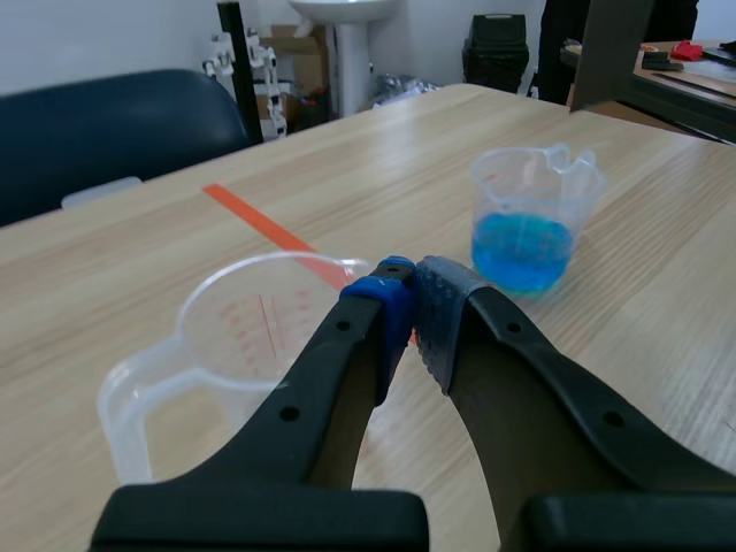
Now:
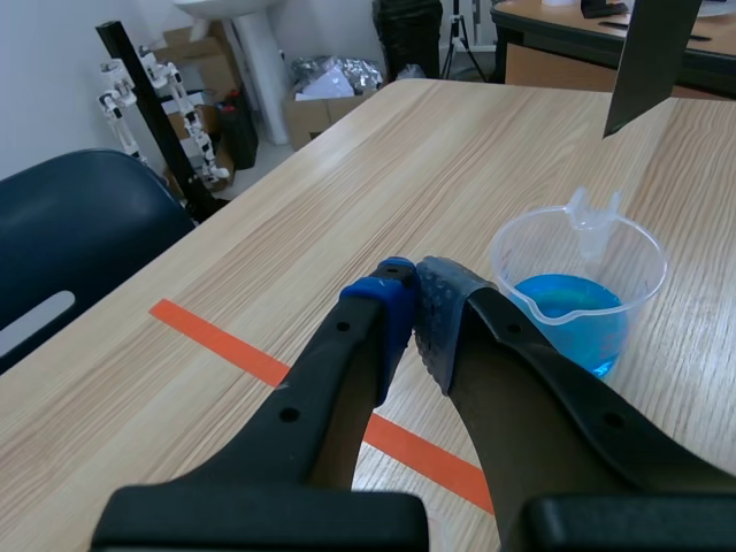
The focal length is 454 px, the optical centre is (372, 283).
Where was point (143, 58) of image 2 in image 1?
[248, 38]
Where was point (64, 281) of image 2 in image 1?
[140, 169]
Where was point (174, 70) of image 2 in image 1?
[272, 55]
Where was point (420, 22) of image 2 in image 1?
[505, 65]
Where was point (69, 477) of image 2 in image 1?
[115, 267]
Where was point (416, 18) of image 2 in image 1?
[502, 61]
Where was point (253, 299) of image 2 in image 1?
[287, 196]
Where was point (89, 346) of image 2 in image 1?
[151, 199]
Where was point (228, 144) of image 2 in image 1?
hidden
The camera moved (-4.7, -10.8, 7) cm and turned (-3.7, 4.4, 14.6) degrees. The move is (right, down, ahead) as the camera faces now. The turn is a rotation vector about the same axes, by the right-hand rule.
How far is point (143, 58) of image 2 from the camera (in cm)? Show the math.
Match in image 1: (248, 38)
Lens distortion: small
With the camera's turn undone = (248, 38) rotated by (3.7, -4.4, -14.6) degrees = (138, 38)
Parallax in y = 38 - 58 = -20 px
Pixels from centre = 38 - 283 = -245 px
Depth = (focal length × move down - pixels from centre × move ahead) / parallax = (454 × (-10.8) - (-245) × 7) / (-20) = (-4903.2 - (-1715)) / (-20) = -3188.2 / (-20) = 159.4 cm
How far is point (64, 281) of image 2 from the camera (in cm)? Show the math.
Match in image 1: (140, 169)
Lens distortion: small
With the camera's turn undone = (140, 169) rotated by (3.7, -4.4, -14.6) degrees = (64, 203)
Parallax in y = 203 - 281 = -78 px
Pixels from centre = 203 - 283 = -80 px
Depth = (focal length × move down - pixels from centre × move ahead) / parallax = (454 × (-10.8) - (-80) × 7) / (-78) = (-4903.2 - (-560)) / (-78) = -4343.2 / (-78) = 55.7 cm
